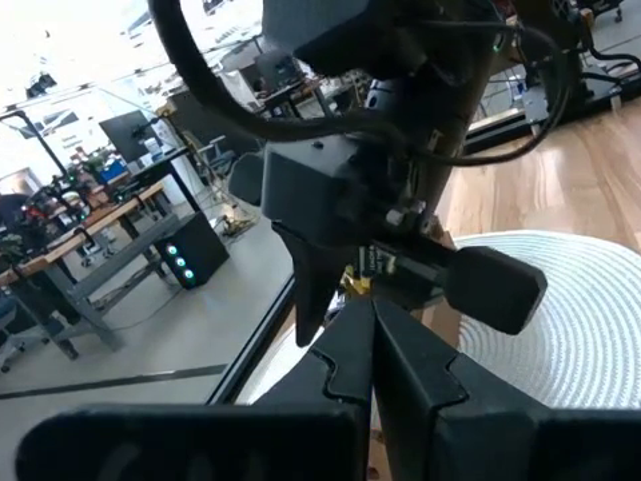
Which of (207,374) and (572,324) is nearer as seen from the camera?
(572,324)

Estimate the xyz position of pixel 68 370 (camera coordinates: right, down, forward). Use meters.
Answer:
(-1.730, 0.897, 3.022)

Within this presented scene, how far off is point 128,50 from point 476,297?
222.63 inches

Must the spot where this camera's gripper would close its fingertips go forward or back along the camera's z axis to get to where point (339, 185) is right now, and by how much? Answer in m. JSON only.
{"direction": "forward", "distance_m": 0.076}

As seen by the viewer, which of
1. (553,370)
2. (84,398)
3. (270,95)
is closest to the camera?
(553,370)

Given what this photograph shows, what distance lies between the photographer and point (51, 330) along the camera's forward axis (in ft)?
10.615

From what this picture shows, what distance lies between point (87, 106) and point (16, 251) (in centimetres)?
231.0

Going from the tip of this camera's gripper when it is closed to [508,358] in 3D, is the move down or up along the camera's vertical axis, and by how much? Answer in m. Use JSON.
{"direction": "down", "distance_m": 0.066}

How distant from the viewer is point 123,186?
11.464 ft

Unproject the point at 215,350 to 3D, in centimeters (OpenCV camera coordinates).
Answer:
(-55.3, 58.4, 231.2)

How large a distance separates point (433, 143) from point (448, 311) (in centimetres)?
19.6

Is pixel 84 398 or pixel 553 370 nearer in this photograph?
pixel 553 370

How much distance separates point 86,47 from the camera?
4667mm

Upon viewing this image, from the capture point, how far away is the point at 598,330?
290mm

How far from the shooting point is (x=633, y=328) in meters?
0.277

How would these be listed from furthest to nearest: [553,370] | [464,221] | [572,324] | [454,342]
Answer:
[464,221], [454,342], [572,324], [553,370]

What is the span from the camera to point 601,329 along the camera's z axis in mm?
289

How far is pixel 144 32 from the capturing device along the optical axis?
16.374ft

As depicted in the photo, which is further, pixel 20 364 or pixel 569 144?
pixel 20 364

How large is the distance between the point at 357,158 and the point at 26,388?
3763mm

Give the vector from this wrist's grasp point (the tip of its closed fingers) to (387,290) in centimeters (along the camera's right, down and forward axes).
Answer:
(2.3, 0.8, 13.1)

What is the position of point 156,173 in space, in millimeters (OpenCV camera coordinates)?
(-1445, -598, 3894)

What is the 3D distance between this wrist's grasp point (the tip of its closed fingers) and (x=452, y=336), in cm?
27.0

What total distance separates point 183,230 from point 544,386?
341.3cm

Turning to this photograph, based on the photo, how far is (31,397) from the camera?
2.909 metres

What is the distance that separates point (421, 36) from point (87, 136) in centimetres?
504.7

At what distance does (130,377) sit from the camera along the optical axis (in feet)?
8.146
